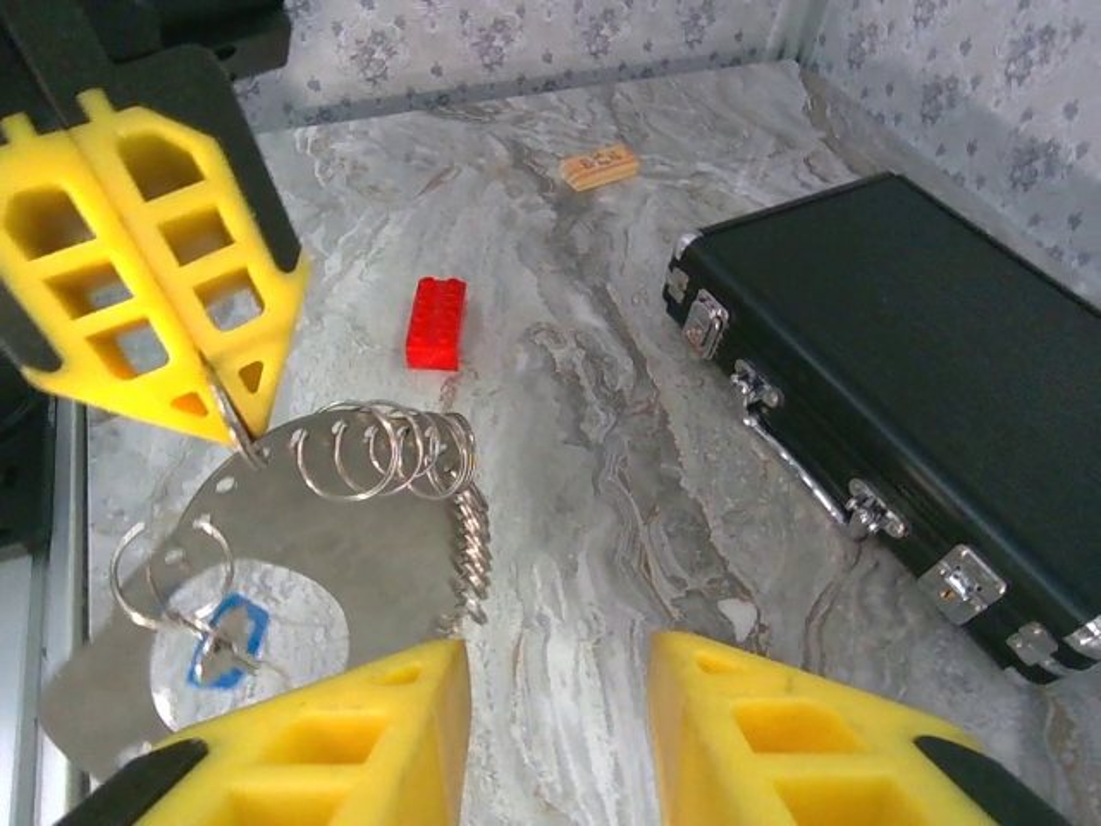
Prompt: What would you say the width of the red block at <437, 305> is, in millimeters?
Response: 31 millimeters wide.

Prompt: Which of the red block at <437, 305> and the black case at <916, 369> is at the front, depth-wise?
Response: It's the black case.

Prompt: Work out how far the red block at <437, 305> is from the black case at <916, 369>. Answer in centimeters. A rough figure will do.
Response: It comes to 28 centimeters.

